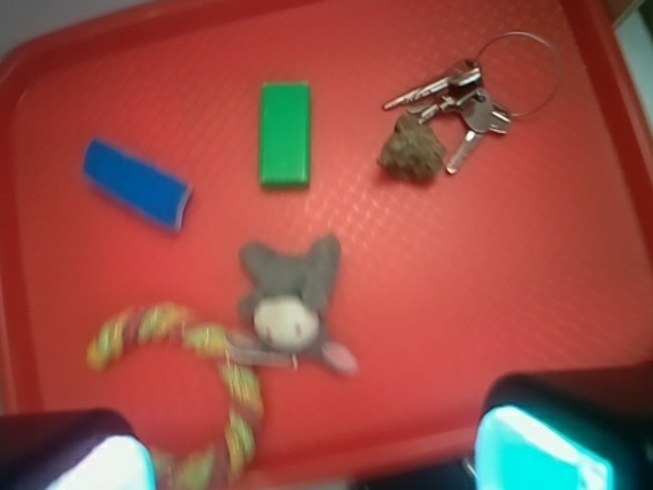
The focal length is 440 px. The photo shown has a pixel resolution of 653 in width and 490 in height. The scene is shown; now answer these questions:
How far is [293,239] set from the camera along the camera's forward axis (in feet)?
0.853

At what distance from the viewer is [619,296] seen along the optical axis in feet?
0.834

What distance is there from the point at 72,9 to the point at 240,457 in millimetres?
294

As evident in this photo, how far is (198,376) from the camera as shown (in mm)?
251

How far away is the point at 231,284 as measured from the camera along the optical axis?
257 mm

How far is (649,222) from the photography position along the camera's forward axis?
25.5cm

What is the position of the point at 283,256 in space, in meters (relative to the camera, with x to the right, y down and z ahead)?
(-0.024, 0.006, 0.243)

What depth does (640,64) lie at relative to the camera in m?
0.279

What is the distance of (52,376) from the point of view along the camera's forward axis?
0.830 feet

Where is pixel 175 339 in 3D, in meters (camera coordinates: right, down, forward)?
(-0.088, 0.055, 0.252)

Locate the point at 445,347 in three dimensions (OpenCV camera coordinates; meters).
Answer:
(0.069, 0.059, 0.251)

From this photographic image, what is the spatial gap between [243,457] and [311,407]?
4.6 centimetres

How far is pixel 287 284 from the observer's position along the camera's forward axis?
0.767ft

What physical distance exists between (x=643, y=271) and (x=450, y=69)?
0.169 metres

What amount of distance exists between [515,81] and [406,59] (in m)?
0.069

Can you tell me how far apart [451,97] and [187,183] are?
166mm

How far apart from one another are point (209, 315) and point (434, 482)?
15.9 centimetres

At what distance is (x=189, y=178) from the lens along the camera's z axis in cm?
26.6
